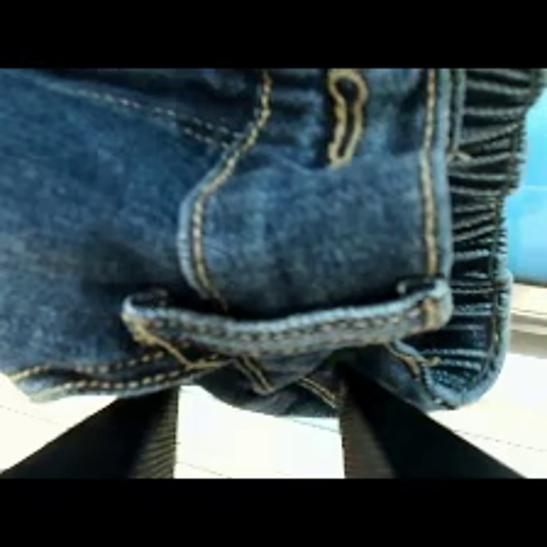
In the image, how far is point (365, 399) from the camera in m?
0.134

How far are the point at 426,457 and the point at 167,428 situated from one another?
67mm

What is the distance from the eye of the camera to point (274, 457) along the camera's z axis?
0.287 metres

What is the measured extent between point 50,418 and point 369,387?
0.837 feet

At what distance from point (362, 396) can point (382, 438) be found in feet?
0.064

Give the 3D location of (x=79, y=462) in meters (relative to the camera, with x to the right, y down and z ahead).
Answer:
(-0.029, 0.030, 0.104)

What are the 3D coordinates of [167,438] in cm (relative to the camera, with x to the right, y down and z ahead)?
(-1.8, 3.5, 14.7)

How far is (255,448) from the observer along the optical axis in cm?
28.9

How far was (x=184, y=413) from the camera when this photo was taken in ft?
0.964

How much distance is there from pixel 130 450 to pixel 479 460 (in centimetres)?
6.9

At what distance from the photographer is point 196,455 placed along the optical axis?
1.038 ft

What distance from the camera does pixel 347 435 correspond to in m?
0.145

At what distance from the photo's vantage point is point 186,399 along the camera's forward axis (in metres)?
0.284

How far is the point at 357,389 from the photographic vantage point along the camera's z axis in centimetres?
13.9

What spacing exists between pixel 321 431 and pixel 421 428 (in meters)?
0.145

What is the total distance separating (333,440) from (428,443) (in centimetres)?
15.4

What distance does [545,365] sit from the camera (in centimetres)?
18.6

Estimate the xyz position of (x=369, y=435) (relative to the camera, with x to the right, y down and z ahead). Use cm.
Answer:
(2.9, 2.9, 12.5)
